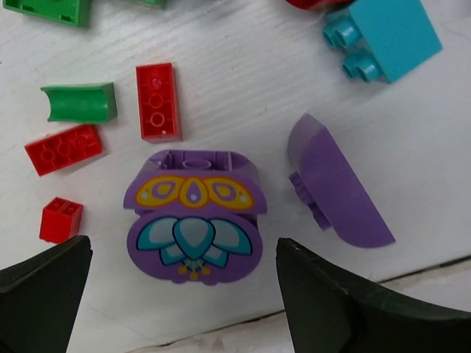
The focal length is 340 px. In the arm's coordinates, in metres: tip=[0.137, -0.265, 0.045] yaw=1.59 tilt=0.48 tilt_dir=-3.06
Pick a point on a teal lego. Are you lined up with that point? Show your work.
Teal lego: at (386, 37)
Where the gripper would land: (182, 239)
Offset right in the image: about 0.073 m
Offset up in the image: about 0.083 m
Image right, in the arm's axes = (cos(yaw), sin(yaw)) = (cos(1.59), sin(1.59)) = (-0.019, 1.000)
Image up, in the arm's axes = (-sin(yaw), cos(yaw)) = (-1.000, -0.019)
Move = offset right * image right + offset up * image up = 0.073 * (-0.019, 1.000) + 0.083 * (-1.000, -0.019) = (-0.084, 0.071) m
Target = tip + move = (0.137, -0.265) + (-0.084, 0.071) = (0.053, -0.194) m
Length of the move = sqrt((-0.084)^2 + 0.071^2) = 0.110 m
Lined up (within 0.02 m)? 0.110 >= 0.02, so no
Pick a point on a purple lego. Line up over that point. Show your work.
Purple lego: at (328, 186)
Where the gripper would land: (182, 239)
Offset right in the image: about 0.062 m
Offset up in the image: about 0.027 m
Image right, in the arm's axes = (cos(yaw), sin(yaw)) = (cos(1.59), sin(1.59)) = (-0.019, 1.000)
Image up, in the arm's axes = (-sin(yaw), cos(yaw)) = (-1.000, -0.019)
Move = offset right * image right + offset up * image up = 0.062 * (-0.019, 1.000) + 0.027 * (-1.000, -0.019) = (-0.028, 0.061) m
Target = tip + move = (0.137, -0.265) + (-0.028, 0.061) = (0.109, -0.204) m
Length of the move = sqrt((-0.028)^2 + 0.061^2) = 0.067 m
Lined up before the move (within 0.02 m)? 0.067 >= 0.02, so no
